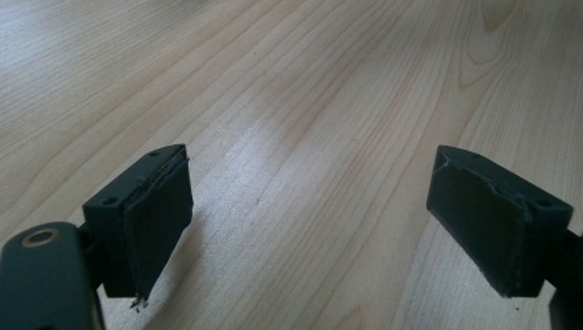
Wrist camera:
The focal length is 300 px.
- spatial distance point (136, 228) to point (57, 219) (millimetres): 62
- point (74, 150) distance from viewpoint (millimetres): 120
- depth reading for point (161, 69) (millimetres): 147
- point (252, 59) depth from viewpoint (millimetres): 159
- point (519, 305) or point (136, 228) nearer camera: point (136, 228)
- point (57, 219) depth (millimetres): 107
